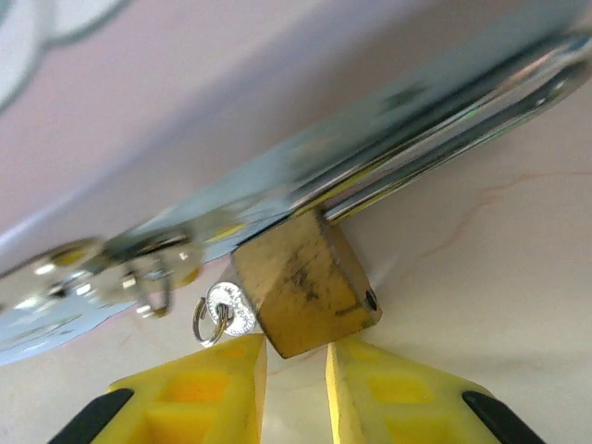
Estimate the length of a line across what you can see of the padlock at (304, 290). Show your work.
Physical span ≈ 2.7 cm
Opposite edges: (270, 229), (332, 340)
Span in the image = √((332 − 270)² + (340 − 229)²) = 127 px
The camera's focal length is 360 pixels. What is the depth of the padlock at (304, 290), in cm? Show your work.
Distance = focal length × physical span / span in the image = 360 × 2.7 / 127 = 7.7 cm
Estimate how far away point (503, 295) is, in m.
0.083
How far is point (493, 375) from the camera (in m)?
0.083
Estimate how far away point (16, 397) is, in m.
0.131
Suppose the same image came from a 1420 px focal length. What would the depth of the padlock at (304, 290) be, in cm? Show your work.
Distance = focal length × physical span / span in the image = 1420 × 2.7 / 127 = 30.2 cm
